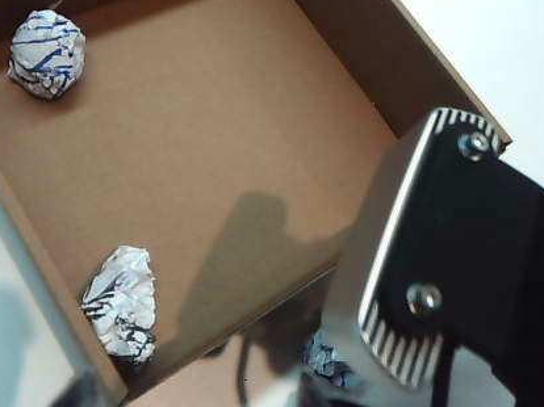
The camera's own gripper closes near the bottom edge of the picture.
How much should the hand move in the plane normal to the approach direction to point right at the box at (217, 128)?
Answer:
left 0.5 in, down 2.3 in
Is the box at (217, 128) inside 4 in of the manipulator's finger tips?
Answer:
no
